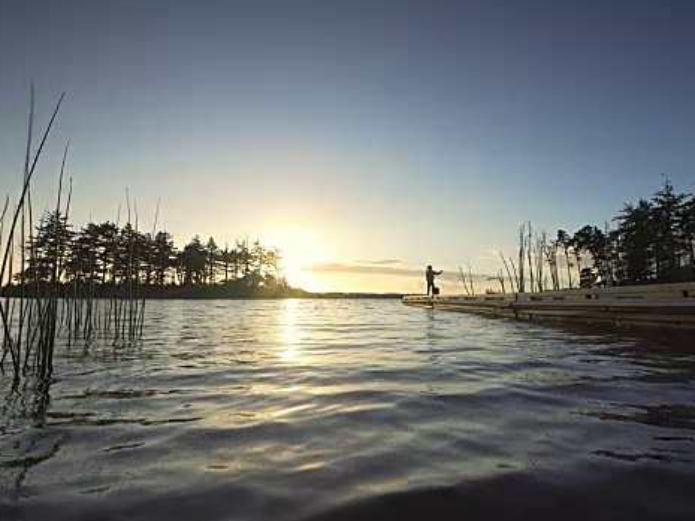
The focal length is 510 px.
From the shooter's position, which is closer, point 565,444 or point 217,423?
point 565,444

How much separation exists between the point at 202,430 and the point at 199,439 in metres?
0.19

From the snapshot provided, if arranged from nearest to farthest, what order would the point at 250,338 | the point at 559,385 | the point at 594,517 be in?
the point at 594,517 → the point at 559,385 → the point at 250,338

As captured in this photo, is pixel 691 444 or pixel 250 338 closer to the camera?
pixel 691 444

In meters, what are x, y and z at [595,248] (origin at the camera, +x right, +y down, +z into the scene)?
(21.02, -0.99, 41.63)

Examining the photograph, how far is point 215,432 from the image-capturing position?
282 cm

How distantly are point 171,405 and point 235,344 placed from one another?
185 inches

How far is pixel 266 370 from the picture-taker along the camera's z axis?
513 cm

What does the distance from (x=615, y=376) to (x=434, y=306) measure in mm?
22476

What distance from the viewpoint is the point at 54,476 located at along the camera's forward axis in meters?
2.17

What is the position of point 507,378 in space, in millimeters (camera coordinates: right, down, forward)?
(1364, 1007, 4234)

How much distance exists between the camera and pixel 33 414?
3.41 meters

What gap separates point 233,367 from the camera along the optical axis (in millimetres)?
5416

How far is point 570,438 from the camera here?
2.45 m

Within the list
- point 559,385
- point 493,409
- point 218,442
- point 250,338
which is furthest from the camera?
point 250,338

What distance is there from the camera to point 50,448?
102 inches

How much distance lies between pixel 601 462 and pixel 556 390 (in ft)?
5.37

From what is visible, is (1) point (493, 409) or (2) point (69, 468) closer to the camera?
(2) point (69, 468)

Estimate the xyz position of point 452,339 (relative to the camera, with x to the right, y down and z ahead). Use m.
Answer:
(1.70, 1.29, 8.12)

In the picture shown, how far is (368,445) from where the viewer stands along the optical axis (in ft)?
8.06

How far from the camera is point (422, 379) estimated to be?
431 cm

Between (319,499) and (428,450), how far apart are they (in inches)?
28.0

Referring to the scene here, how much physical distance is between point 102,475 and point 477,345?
18.5 feet
